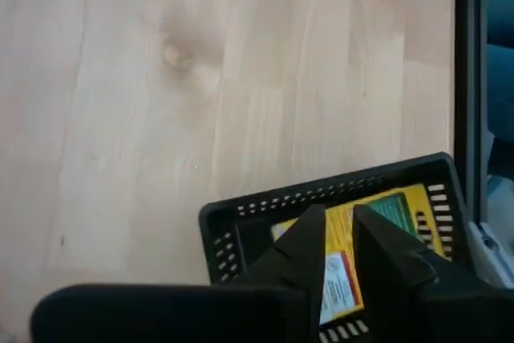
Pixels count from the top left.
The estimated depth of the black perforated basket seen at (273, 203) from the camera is 196 millimetres.
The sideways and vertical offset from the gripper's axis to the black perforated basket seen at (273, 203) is 30 millimetres left and 34 millimetres down.
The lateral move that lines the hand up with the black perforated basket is 30 millimetres left.
